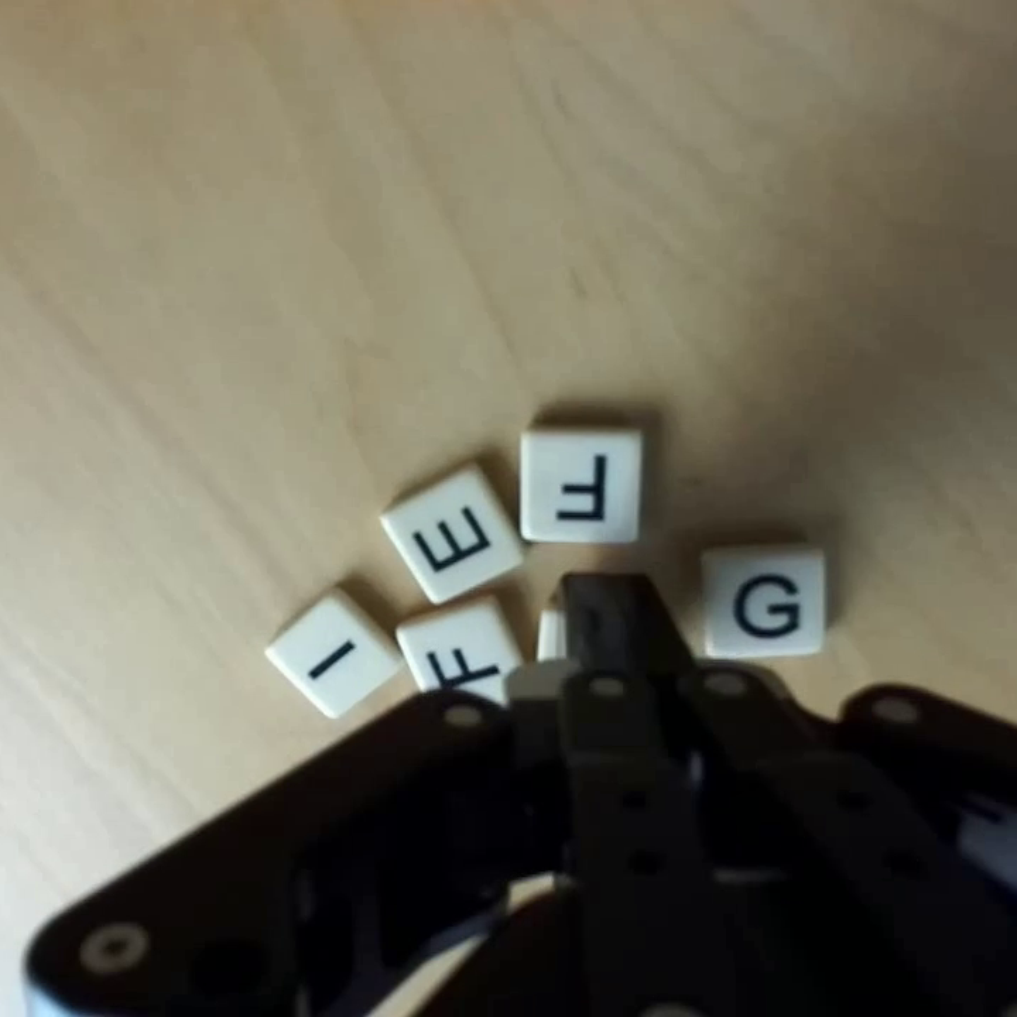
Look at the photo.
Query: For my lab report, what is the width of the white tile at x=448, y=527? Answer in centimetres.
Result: 1.9 centimetres
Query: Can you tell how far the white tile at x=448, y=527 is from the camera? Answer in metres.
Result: 0.170 metres
